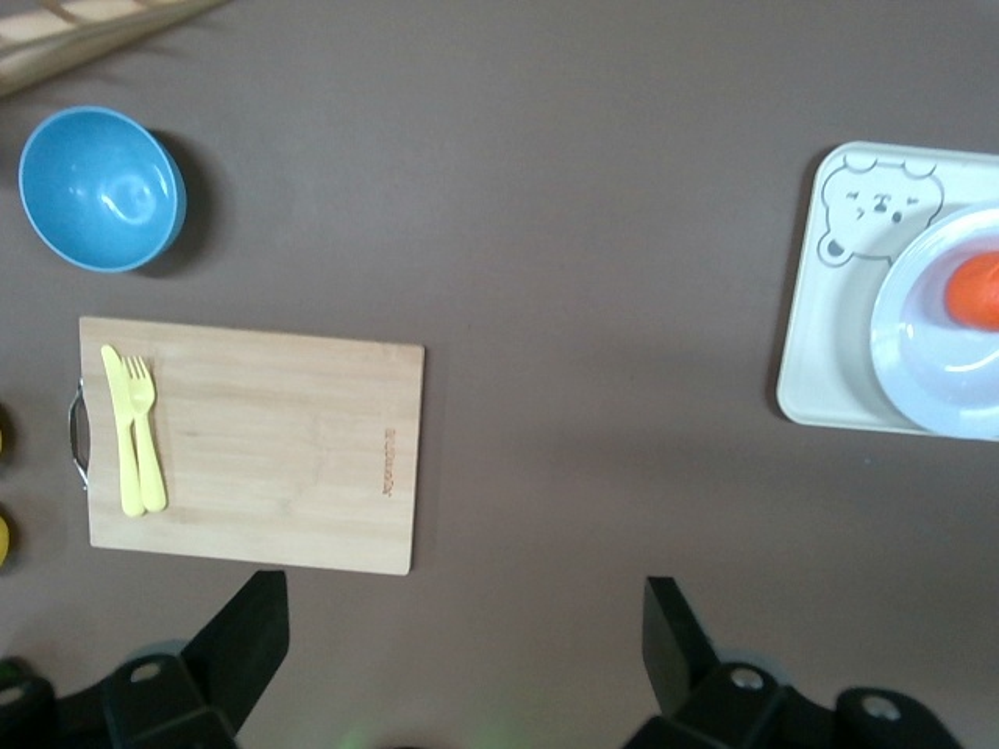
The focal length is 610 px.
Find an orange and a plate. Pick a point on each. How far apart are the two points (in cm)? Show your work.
Orange: pixel (973, 287), depth ≈ 53.9 cm
Plate: pixel (934, 362), depth ≈ 59.1 cm
Difference across the image ≈ 6.6 cm
Depth difference = 59.1 - 53.9 = 5.2 cm
Distance = sqrt(difference across the image^2 + depth difference^2) = sqrt(6.6^2 + 5.2^2) = 8.4 cm
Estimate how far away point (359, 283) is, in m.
0.576
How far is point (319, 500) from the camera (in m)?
0.605
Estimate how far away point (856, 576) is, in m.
0.635
